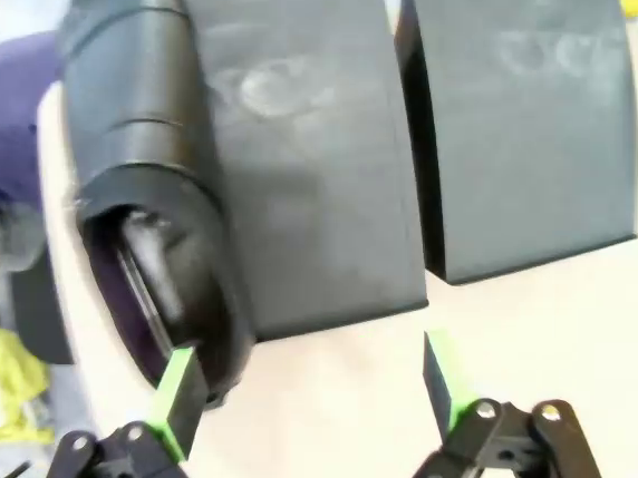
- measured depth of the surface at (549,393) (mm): 351
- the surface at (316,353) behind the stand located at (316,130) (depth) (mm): 95
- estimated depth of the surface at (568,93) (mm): 254
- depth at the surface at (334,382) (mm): 335
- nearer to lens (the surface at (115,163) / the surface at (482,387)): surface at (115,163)
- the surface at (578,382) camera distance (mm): 354
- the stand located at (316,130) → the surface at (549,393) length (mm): 348
